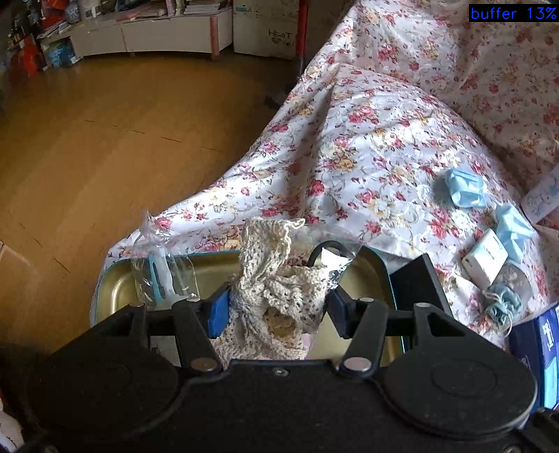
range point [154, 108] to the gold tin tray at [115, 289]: 104.2 centimeters
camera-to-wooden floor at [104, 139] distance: 89.2 centimeters
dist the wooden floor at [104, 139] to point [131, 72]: 64.2 centimeters
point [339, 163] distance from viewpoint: 36.4 centimeters
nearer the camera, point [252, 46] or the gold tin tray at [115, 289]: the gold tin tray at [115, 289]
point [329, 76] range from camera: 52.3 centimeters
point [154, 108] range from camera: 99.8 centimeters
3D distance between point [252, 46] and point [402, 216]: 139.6 centimeters
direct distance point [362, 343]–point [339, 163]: 32.6 centimeters
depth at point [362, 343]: 6.9 centimeters
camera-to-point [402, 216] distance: 31.6 centimeters
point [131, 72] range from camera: 117.3 centimeters
